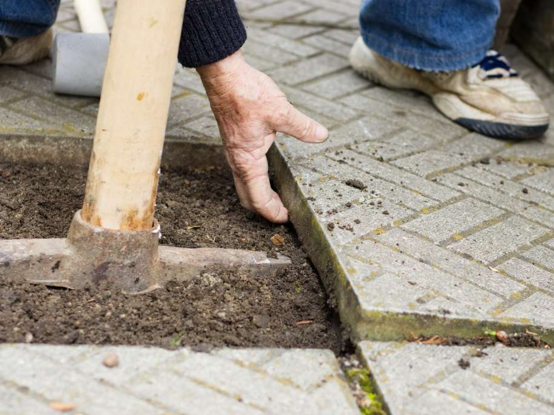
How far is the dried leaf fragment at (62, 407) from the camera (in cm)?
150.9
